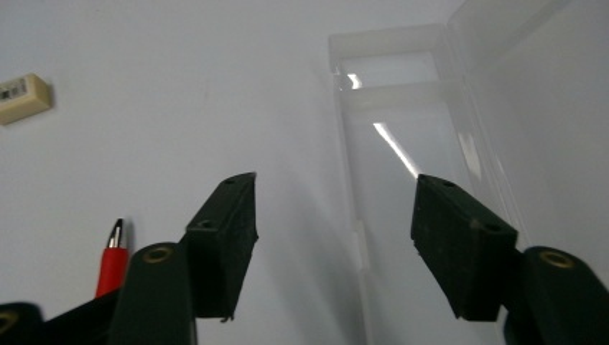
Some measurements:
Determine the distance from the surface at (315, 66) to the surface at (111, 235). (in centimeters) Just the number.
15.6
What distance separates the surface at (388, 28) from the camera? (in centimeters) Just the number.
21.5
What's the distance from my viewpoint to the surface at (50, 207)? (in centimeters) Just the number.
18.0
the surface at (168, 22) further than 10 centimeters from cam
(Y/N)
Y
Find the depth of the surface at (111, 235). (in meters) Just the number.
0.163
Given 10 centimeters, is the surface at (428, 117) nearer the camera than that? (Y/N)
N
